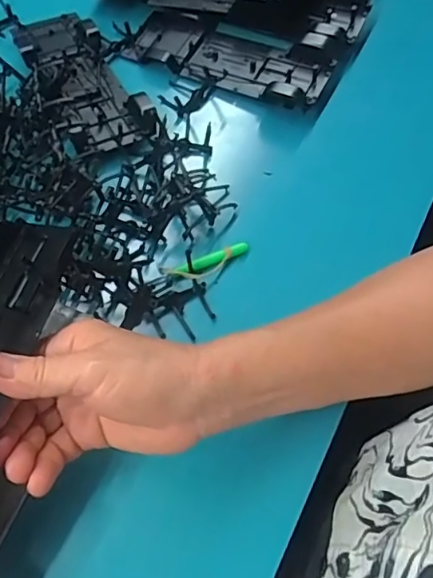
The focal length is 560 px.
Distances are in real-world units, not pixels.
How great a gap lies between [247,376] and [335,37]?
0.36m

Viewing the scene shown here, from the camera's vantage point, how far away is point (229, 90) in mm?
515

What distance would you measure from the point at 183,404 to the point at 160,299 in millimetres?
136

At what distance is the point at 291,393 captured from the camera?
331mm

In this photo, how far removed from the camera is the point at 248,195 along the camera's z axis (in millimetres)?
473

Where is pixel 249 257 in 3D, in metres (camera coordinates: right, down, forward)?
(0.023, -0.026, 0.450)

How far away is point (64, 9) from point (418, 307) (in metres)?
0.46

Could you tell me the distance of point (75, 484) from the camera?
36.7 centimetres

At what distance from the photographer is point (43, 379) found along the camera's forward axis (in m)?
0.29

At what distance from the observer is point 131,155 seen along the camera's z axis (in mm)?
474

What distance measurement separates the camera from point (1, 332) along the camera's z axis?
12.63 inches

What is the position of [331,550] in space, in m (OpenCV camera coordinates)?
(0.074, 0.175, 0.395)

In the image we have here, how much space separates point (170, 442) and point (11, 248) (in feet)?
0.52

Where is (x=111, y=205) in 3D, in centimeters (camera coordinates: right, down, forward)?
(-8.9, -6.8, 44.8)

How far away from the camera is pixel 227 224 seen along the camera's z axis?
460mm

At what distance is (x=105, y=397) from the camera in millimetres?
288

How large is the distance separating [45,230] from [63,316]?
82mm
